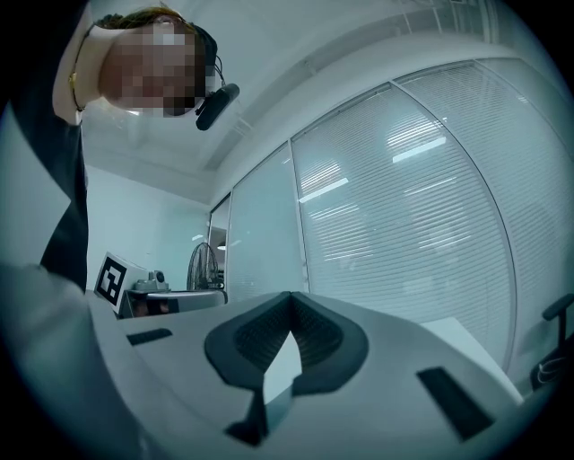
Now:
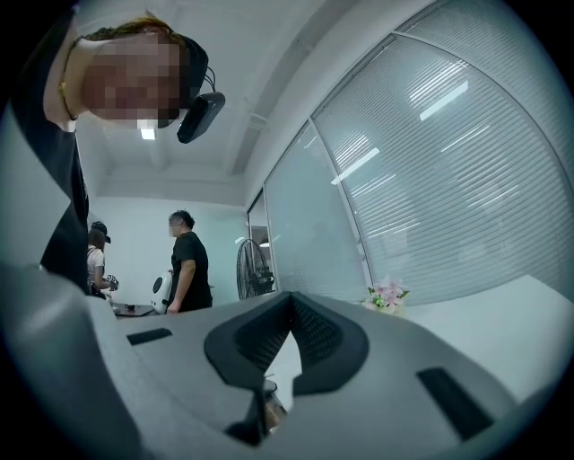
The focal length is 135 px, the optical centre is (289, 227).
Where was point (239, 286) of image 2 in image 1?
[189, 288]
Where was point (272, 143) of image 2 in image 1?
[250, 150]
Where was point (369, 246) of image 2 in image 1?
[314, 270]
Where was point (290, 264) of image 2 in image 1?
[243, 272]
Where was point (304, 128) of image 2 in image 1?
[282, 148]
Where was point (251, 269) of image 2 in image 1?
[203, 273]
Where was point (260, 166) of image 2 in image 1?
[234, 170]
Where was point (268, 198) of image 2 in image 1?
[234, 203]
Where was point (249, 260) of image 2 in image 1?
[202, 264]
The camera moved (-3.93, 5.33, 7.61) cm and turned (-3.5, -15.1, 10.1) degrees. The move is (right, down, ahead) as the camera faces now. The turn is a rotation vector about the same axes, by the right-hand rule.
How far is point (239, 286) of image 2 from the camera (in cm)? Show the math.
Match in image 1: (189, 288)
Lens distortion: too large to triangulate
Depth ≈ 130.5 cm
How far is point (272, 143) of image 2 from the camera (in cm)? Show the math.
Match in image 1: (250, 150)
Lens distortion: too large to triangulate
Depth ≈ 170.4 cm
